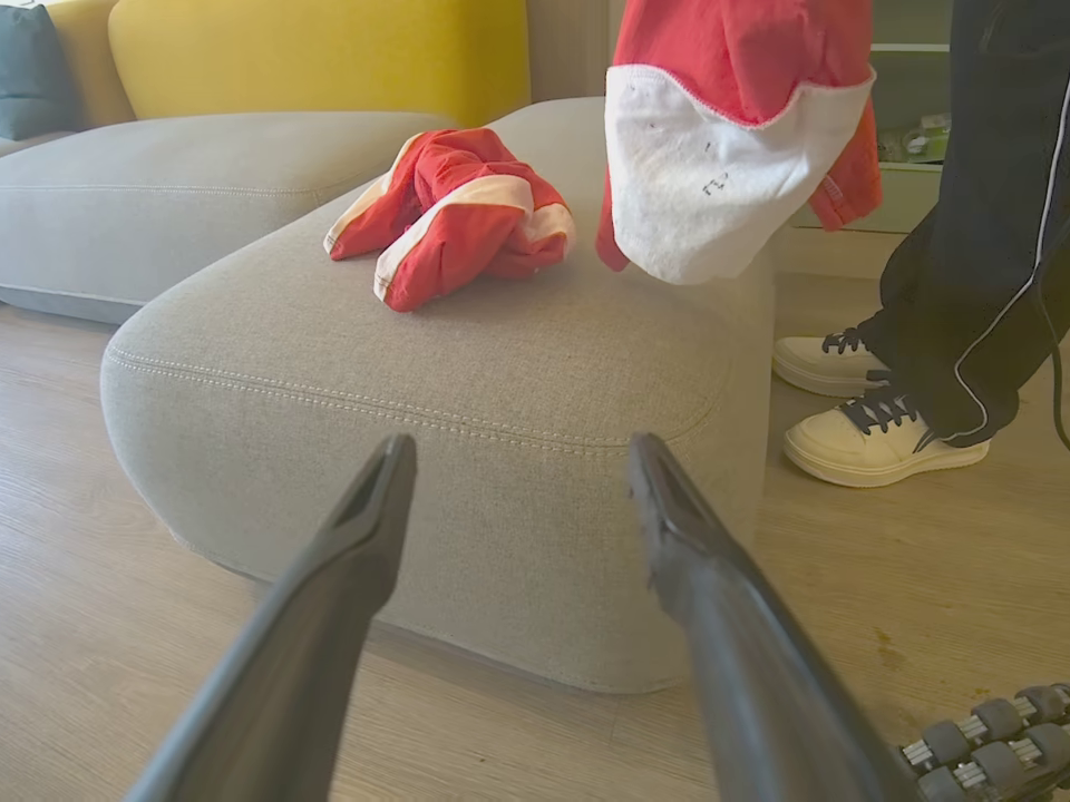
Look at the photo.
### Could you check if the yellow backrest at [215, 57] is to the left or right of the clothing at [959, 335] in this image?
Left.

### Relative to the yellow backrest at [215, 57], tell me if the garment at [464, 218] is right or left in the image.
Right.

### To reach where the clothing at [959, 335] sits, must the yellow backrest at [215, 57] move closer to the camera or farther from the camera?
Closer.

